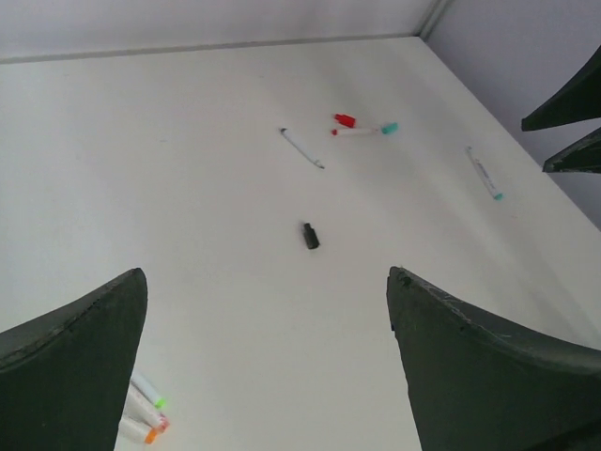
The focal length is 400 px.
Which of the spot at (232, 293) and the spot at (562, 353) is the camera farther from? -> spot at (232, 293)
The spot at (579, 188): less than 120 cm from camera? Answer yes or no. -> Yes
Camera-to-spot at (388, 110) range (centimetres)? Number only. -> 72.6
Is the camera closer to the spot at (379, 191) than to the spot at (386, 320)? Answer yes or no. -> No
Give me the depth of the spot at (551, 228). Give it in centimetres. Number only. -> 69.3
